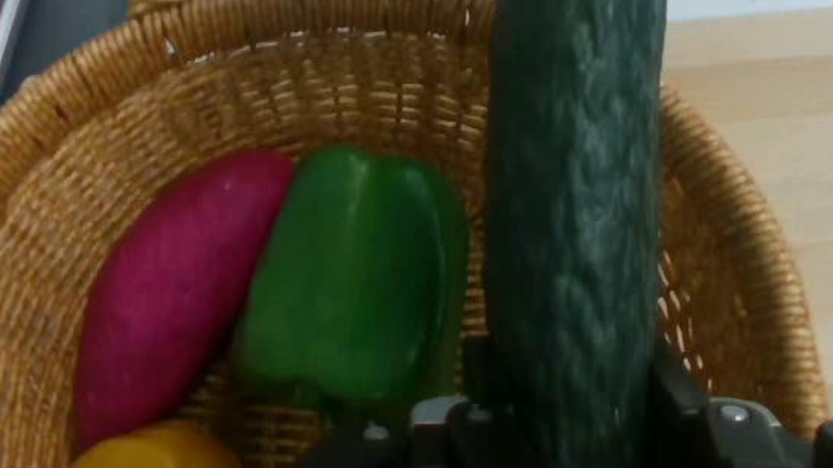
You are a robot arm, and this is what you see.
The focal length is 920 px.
[request] If the camera may only move in a straight line, which of the cucumber or the green pepper located at 351,319 is the longer trip to bump?
[reply] The green pepper.
[request] From the camera's view, to catch the green pepper located at 351,319 before it topples sideways into the cucumber, put the support on its right or left side?
[reply] Right.
[request] The cucumber sits toward which compass direction, west or east, if this photo was taken with the camera level and looking south?
[reply] West.
[request] With a depth crop keeping only points closer than some threshold, which of the cucumber or the green pepper located at 351,319 could be kept while the other is removed?
[reply] The cucumber.
